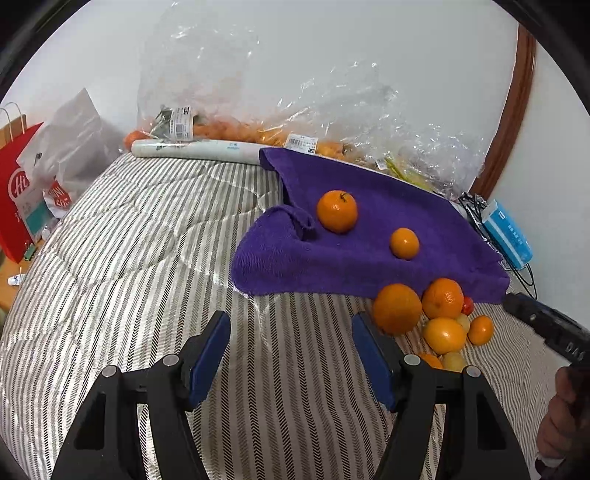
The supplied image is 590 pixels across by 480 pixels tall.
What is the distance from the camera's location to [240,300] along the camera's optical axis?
15.9 centimetres

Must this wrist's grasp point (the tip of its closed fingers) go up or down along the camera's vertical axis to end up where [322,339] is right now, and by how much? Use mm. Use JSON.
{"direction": "down", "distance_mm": 23}

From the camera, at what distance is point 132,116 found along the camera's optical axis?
33.3cm

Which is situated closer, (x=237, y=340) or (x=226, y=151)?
(x=237, y=340)

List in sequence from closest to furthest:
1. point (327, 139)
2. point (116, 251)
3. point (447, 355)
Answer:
point (447, 355)
point (116, 251)
point (327, 139)

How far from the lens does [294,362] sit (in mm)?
135

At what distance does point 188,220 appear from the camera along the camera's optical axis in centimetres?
20.7

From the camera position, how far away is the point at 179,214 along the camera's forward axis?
0.211 metres

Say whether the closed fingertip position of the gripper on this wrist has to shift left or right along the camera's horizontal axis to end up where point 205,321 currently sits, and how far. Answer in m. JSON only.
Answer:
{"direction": "left", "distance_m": 0.057}

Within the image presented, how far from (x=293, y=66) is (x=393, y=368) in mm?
458

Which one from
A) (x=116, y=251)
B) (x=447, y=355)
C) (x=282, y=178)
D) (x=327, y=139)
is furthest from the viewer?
(x=327, y=139)

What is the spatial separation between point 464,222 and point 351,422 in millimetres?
374

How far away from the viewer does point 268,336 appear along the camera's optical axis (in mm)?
144

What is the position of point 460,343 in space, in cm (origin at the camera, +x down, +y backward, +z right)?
(7.3, -14.0, 14.2)

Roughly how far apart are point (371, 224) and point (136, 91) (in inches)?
20.91

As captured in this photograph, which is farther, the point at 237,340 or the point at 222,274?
the point at 222,274

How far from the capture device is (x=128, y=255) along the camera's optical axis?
15.9 centimetres

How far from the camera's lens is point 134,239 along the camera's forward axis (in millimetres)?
173

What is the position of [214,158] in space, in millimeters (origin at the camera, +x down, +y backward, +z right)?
(-149, -306, -116)

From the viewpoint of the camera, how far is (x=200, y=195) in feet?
0.792

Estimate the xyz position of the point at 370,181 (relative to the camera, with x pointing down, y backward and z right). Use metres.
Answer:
(-0.117, -0.327, 0.124)

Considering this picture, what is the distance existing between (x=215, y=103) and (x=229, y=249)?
0.929 ft

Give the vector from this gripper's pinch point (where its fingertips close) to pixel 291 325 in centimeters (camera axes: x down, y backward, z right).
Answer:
(1.3, -2.4, 0.0)

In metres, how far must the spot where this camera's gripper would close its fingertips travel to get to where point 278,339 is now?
0.026

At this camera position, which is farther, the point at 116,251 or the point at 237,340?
the point at 116,251

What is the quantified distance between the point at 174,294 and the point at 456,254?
0.358m

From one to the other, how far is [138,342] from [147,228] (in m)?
0.118
